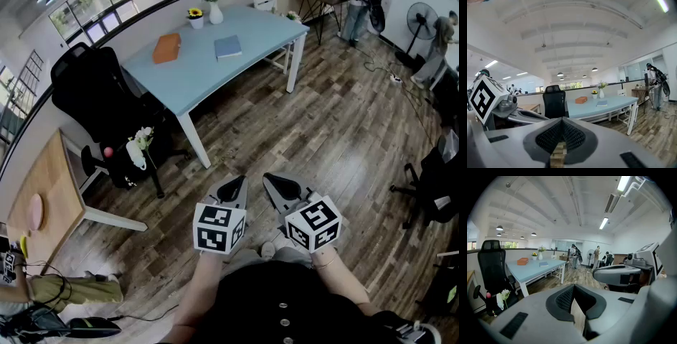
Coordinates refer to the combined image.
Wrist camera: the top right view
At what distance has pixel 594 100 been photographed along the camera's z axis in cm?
119.0

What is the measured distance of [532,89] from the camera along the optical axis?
495.8 cm

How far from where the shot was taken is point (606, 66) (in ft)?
16.38

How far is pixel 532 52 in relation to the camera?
298.9cm

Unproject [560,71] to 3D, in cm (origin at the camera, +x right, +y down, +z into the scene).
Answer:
(-121.7, -133.2, 616.8)

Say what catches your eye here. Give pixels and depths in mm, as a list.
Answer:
- book (601, 102): 892 mm

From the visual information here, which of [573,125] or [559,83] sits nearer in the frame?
[573,125]

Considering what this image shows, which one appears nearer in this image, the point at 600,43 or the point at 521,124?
the point at 521,124

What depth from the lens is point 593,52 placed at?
4.63 meters

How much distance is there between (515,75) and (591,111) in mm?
6475

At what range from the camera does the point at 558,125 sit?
0.279 feet

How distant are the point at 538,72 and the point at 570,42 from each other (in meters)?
3.07

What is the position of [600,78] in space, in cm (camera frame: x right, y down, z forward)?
(294.9, -62.4, 622.6)

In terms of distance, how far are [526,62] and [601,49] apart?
5.08m

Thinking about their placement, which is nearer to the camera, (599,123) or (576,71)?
(599,123)

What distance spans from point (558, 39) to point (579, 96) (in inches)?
125.85

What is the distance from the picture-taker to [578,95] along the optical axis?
1.46 metres

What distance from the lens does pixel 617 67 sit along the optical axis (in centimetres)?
425.7
